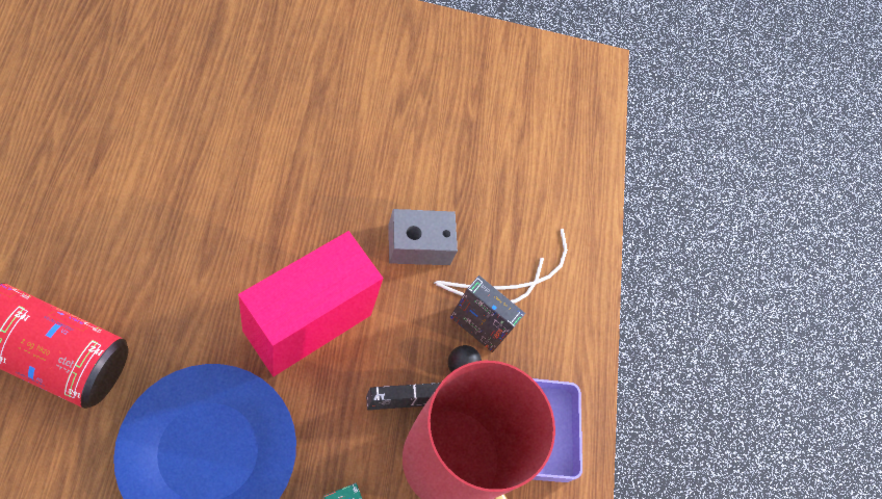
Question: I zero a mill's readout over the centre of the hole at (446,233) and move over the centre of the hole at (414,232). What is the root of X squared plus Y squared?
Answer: 1.3 in

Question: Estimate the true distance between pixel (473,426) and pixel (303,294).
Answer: 8.4 in

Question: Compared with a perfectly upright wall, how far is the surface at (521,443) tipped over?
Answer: 1°

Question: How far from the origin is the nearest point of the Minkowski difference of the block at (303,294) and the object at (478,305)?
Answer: 3.1 in

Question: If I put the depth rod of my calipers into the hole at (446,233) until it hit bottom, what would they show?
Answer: 0.6 in

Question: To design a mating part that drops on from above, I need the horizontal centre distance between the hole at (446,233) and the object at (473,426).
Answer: 8.5 in

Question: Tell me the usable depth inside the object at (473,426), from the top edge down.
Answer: 6.2 in

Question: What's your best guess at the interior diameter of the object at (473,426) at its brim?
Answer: 3.8 in

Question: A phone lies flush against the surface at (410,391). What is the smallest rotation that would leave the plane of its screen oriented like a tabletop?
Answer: 1°

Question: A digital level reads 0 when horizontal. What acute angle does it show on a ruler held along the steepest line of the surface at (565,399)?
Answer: 1°

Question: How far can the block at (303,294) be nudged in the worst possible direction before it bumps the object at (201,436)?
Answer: 0.4 in

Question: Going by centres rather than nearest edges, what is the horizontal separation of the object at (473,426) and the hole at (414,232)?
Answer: 8.6 in

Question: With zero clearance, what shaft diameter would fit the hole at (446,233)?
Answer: 0.3 in

